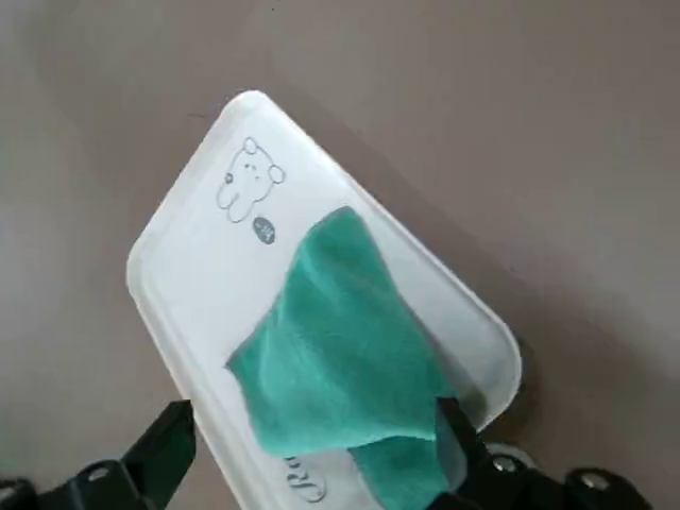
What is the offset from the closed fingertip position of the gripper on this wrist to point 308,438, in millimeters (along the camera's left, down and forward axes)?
(10, 51, 82)

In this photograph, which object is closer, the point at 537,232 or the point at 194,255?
the point at 537,232

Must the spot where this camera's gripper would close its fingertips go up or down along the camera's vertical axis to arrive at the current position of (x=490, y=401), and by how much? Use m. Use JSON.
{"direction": "down", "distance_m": 0.023}

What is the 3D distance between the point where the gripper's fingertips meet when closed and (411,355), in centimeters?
7.9

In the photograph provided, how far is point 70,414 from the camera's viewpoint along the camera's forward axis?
42.5cm

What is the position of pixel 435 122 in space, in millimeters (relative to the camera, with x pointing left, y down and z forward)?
(-60, -85, 261)

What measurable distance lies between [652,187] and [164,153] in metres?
0.389

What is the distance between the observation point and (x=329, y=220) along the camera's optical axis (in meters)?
0.268

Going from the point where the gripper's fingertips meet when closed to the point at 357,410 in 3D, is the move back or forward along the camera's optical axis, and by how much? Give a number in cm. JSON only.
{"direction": "forward", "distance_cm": 5.8}

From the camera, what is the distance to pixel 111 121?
18.00 inches

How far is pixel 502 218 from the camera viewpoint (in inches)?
9.19

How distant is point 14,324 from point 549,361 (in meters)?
0.600

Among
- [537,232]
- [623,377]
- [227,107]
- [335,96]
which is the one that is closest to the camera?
[623,377]

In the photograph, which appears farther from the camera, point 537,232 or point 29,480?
point 29,480

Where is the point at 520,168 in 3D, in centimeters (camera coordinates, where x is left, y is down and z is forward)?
(-10.1, -5.0, 23.2)

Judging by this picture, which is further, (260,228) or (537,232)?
(260,228)

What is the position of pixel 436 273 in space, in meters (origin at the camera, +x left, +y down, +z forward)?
(-0.057, 0.010, 0.247)

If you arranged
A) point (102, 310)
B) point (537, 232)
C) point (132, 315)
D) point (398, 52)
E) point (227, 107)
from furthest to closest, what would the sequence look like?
point (102, 310), point (132, 315), point (227, 107), point (398, 52), point (537, 232)

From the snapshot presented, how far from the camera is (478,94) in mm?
249

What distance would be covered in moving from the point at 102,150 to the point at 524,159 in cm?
44.1

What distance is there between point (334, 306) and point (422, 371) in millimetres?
63

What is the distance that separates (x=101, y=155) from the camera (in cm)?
45.8

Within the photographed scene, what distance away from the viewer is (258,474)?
0.293 metres

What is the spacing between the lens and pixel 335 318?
24.0 cm

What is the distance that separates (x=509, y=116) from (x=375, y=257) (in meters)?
0.115

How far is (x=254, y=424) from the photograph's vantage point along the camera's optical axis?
280 millimetres

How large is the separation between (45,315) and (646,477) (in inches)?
22.33
